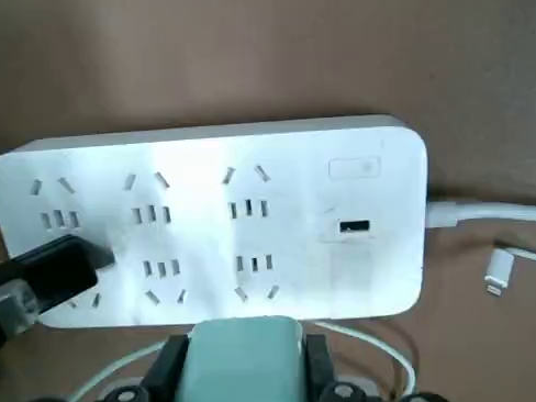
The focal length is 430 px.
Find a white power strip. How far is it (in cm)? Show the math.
Location: (291, 218)
Edges: (5, 240), (425, 212)
Span in the image = sqrt((425 - 5)**2 + (240 - 212)**2) = 421 px
Physical span ~ 18.2 cm
Distance = focal length * physical span / span in the image = 430 * 18.2 / 421 = 18.6 cm
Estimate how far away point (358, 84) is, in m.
0.186
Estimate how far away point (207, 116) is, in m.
0.192
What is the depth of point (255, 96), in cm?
18.8
